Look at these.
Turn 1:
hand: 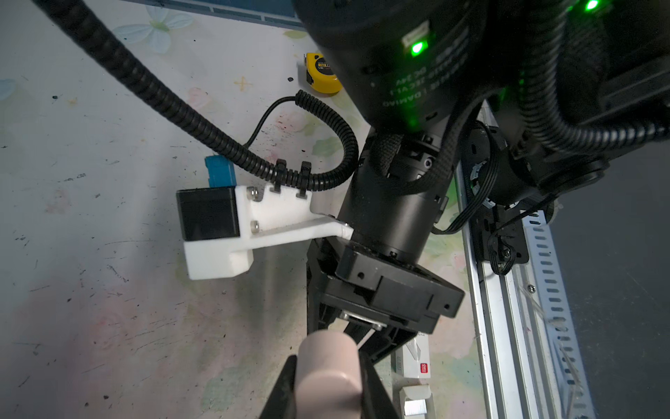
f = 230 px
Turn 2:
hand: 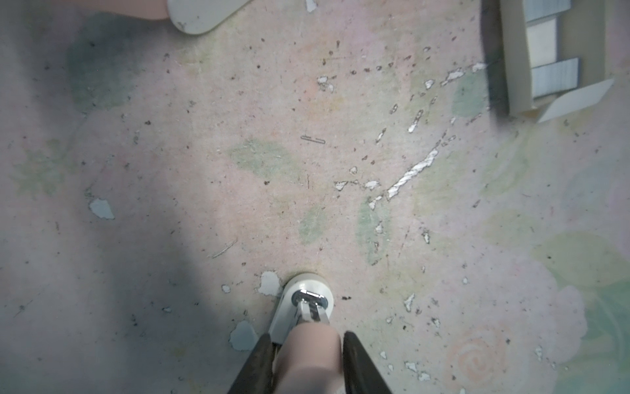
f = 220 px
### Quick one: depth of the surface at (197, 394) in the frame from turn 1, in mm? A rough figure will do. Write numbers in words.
Two hundred thirty millimetres

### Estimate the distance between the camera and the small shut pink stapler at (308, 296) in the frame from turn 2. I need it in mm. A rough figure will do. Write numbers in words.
One hundred twenty-one millimetres

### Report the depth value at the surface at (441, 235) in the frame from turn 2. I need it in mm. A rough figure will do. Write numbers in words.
One hundred twenty-one millimetres

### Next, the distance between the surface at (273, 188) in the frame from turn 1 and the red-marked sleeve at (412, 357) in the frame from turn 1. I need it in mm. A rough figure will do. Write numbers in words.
Two hundred twenty-two millimetres

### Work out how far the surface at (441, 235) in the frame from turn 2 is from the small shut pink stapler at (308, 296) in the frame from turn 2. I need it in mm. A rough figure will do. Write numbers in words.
Seventy-nine millimetres

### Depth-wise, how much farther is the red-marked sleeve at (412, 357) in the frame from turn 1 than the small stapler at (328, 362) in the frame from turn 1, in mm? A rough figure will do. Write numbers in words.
One hundred seventy-three millimetres

